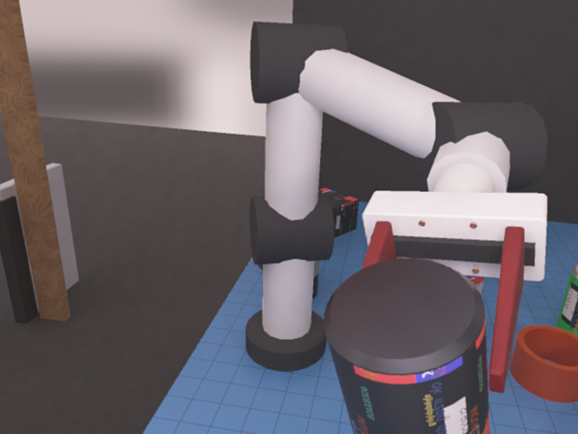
<question>From the camera, how far is the can located at column 410, row 349 in cm?</question>
<answer>19.8 cm</answer>
<question>Report the depth value at the spot at pixel column 536, row 172. Report lengths in cm.</question>
<answer>42.1 cm</answer>
<question>What's the as-the-crow-flies distance from the can located at column 410, row 349 to the spot at pixel column 138, row 273 in cm?</question>
<answer>237.9 cm</answer>
